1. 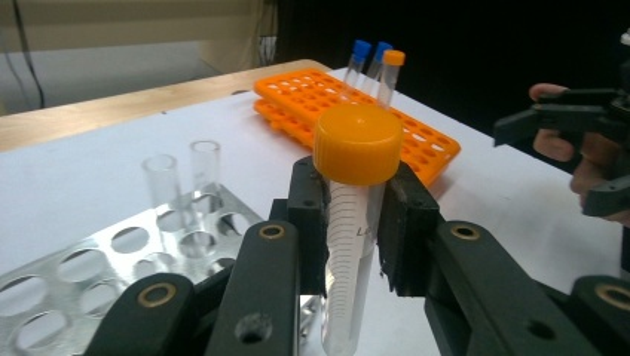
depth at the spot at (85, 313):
13.4 cm.
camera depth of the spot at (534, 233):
35.8 cm.
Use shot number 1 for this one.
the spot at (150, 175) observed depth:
15.8 cm.
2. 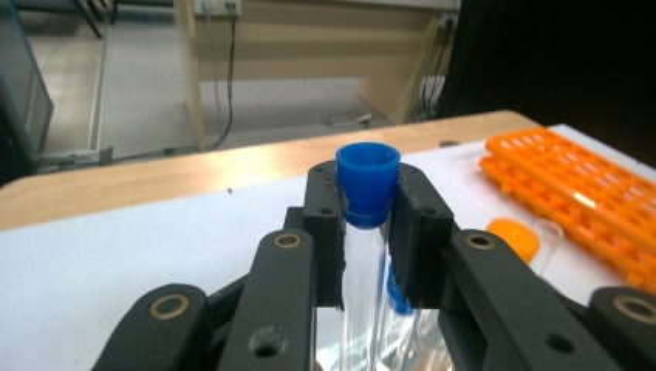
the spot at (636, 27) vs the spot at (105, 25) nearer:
The spot at (636, 27).
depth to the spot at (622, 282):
30.6 cm.
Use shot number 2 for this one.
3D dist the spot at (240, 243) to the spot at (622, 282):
34.7 cm.
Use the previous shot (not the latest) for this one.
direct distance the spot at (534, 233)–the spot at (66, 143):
50.5 cm.
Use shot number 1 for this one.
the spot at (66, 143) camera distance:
32.1 cm.
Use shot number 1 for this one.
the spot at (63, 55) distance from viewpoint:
158.8 cm.
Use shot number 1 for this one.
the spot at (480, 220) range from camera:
35.9 cm.
